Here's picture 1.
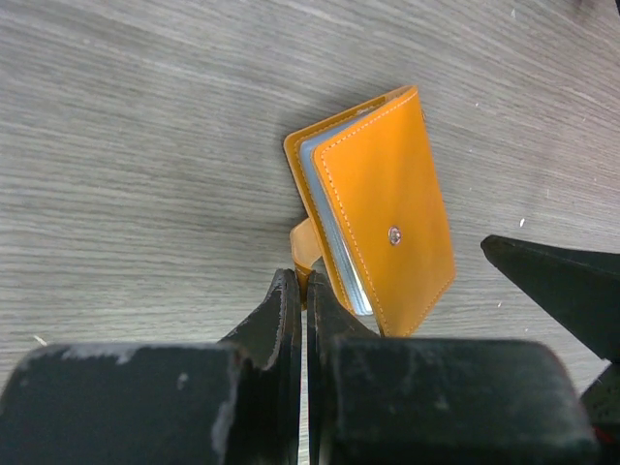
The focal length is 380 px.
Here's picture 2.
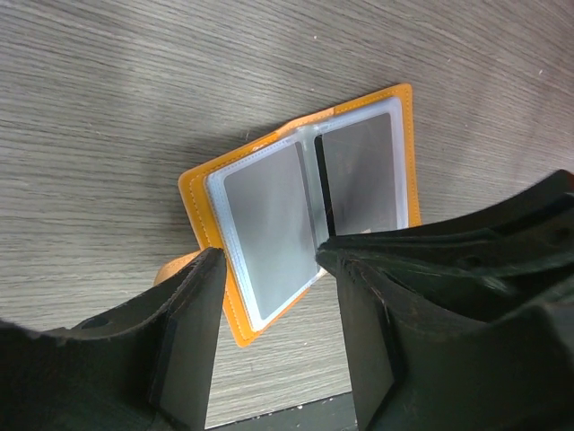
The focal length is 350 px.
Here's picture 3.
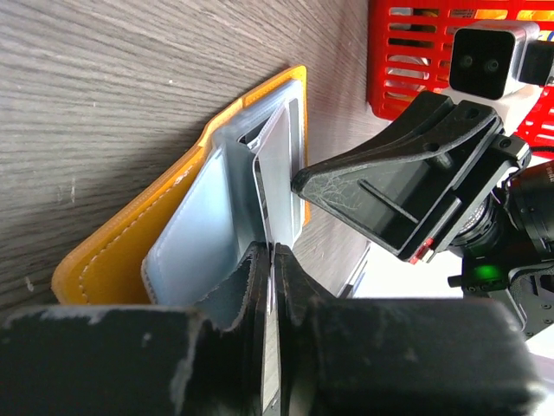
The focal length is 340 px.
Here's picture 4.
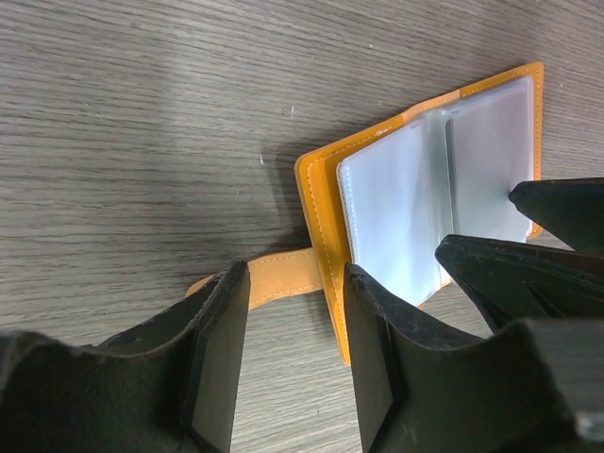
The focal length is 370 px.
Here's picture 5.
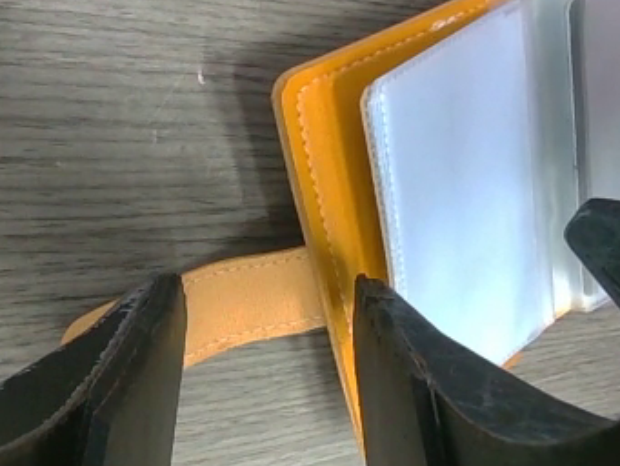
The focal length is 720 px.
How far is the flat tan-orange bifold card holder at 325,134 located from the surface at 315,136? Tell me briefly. Around 0.003 metres, point to point.
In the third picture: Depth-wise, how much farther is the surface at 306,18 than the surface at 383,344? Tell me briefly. I'd say 0.159 metres.
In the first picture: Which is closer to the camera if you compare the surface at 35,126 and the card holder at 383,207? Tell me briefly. The surface at 35,126, I think.
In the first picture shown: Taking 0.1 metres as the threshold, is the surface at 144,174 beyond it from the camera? yep
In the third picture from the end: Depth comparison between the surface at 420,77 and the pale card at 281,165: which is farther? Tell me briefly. The surface at 420,77, I'd say.
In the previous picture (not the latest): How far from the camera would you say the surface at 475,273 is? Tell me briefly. Approximately 0.146 metres.
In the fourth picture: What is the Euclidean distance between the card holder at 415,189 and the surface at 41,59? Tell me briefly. I'd say 0.143 metres.
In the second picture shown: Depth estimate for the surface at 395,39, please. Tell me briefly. Approximately 0.206 metres.
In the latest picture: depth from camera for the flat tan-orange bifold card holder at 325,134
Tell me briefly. Estimated at 0.144 metres.
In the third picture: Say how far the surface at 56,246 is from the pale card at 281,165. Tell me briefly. Straight line: 0.101 metres.
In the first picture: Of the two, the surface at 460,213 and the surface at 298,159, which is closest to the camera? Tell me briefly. The surface at 298,159 is closer to the camera.
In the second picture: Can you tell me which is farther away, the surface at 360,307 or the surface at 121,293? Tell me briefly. The surface at 121,293, by depth.
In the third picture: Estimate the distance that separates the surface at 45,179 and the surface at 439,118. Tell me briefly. approx 0.213 metres
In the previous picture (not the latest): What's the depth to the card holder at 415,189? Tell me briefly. Approximately 0.166 metres.
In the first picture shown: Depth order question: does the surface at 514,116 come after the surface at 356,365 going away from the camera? yep
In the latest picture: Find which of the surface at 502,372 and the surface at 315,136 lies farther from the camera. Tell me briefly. The surface at 315,136 sits farther back.
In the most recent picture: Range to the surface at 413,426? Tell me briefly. Approximately 0.085 metres.
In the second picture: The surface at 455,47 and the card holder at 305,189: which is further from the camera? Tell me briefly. The surface at 455,47 is deeper.
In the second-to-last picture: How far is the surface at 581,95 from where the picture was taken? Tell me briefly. The surface at 581,95 sits about 0.227 metres away.
